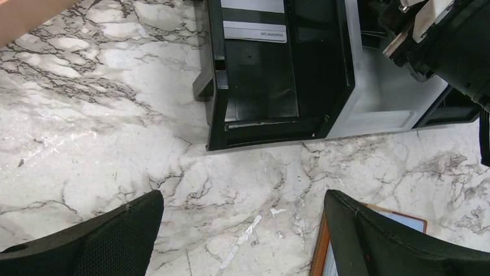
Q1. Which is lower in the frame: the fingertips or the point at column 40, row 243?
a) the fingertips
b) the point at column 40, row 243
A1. b) the point at column 40, row 243

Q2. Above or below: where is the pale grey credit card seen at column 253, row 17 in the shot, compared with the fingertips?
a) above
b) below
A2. a) above

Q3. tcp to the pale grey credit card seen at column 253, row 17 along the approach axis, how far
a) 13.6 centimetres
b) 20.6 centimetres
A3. b) 20.6 centimetres

